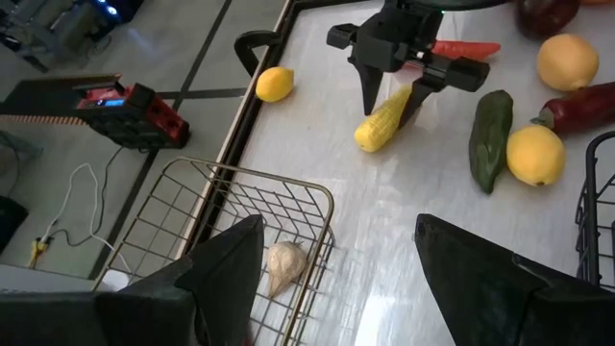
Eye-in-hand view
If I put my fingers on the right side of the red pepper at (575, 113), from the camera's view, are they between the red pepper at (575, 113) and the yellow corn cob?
No
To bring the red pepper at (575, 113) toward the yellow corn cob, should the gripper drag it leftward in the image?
Yes
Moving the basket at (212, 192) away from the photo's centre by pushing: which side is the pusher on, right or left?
Right
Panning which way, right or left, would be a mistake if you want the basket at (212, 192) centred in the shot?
Right
